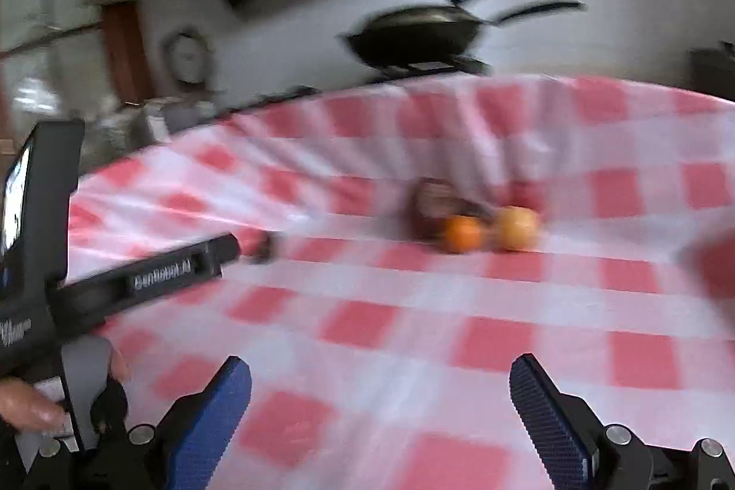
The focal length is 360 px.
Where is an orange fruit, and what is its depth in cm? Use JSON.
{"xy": [463, 233], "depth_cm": 35.0}
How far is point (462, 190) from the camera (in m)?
0.411
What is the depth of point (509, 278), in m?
0.323
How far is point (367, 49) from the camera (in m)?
0.612
